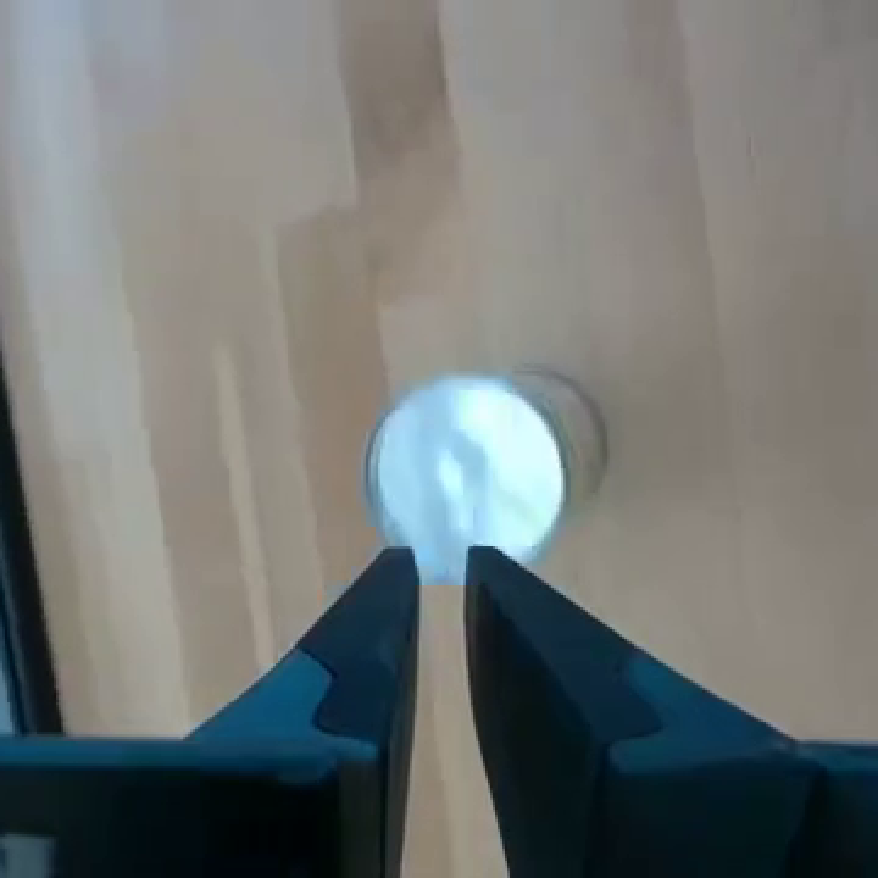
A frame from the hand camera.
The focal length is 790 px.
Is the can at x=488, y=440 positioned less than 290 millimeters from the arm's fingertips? Yes
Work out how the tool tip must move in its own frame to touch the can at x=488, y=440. Right 29 millimeters, down 27 millimeters and forward 137 millimeters
